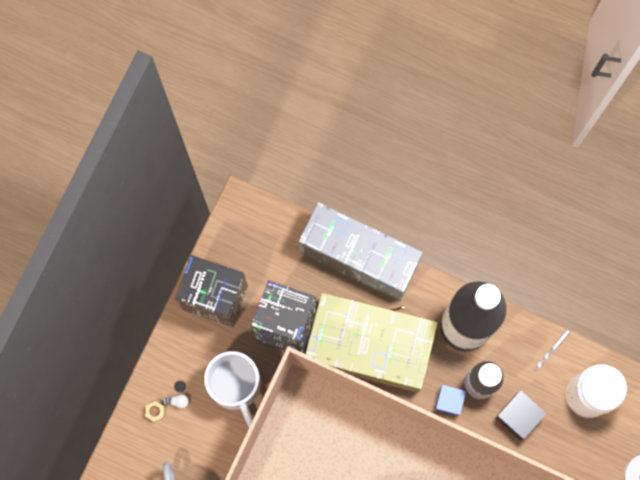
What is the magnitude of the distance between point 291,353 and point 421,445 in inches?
10.40

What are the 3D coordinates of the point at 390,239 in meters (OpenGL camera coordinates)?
(0.101, 0.001, -2.090)

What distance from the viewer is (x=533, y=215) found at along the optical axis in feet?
10.033

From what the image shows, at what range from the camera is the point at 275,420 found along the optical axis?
2134mm

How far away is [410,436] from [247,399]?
253mm

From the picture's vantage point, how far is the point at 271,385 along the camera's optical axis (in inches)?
77.84

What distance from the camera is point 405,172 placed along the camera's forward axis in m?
3.076

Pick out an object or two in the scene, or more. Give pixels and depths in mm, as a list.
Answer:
- box (212, 291): 2050 mm

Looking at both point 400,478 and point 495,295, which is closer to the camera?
point 495,295

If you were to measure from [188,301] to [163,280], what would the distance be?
0.504 metres

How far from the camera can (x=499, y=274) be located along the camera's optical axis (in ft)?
9.957

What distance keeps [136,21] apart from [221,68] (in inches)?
8.38

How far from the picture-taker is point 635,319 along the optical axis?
3017 mm

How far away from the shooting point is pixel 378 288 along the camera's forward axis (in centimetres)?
215.0

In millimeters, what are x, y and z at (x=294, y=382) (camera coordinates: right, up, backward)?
(-38, -210, -2145)

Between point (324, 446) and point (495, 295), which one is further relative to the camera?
point (324, 446)

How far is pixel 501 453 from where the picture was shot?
6.610 ft
